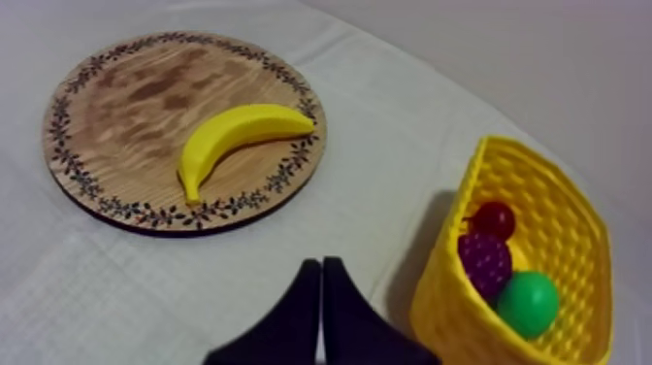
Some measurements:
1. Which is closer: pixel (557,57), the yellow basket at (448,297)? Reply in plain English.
the yellow basket at (448,297)
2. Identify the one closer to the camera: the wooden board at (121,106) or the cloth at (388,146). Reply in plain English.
The wooden board is in front.
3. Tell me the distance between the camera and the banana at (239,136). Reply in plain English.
339 mm or so.
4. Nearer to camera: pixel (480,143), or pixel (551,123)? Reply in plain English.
Pretty sure it's pixel (480,143).
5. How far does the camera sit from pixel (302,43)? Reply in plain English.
534 mm from the camera.
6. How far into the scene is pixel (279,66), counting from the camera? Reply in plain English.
Somewhere near 455 mm.
